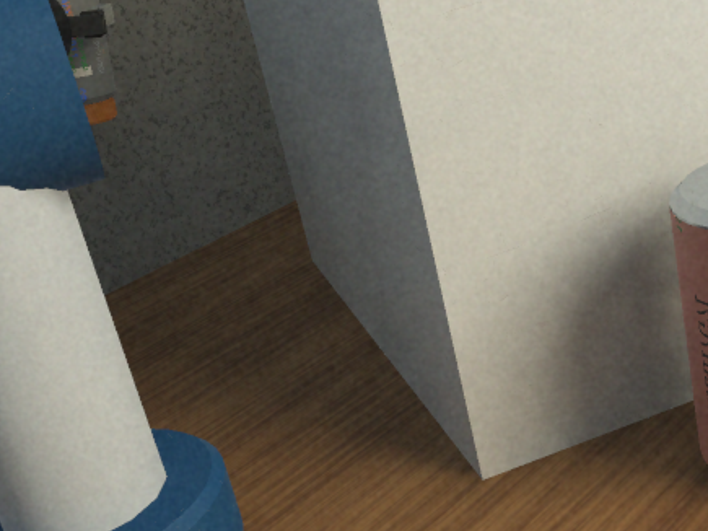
Prompt: From pixel <536, 162>, how far is pixel <301, 362>?
A: 3 in B: 6 in C: 4 in D: 9 in
Response: D

Prompt: what is distance of pixel <407, 298> to the camera
A: 13 in B: 18 in C: 26 in
Response: B

Prompt: How far does pixel <301, 362> lie from the point of view of this shot?
A: 23 in B: 15 in C: 10 in D: 34 in
Response: A

Prompt: Estimate depth: pixel <598, 310>.
A: 71 in B: 35 in C: 17 in
Response: C

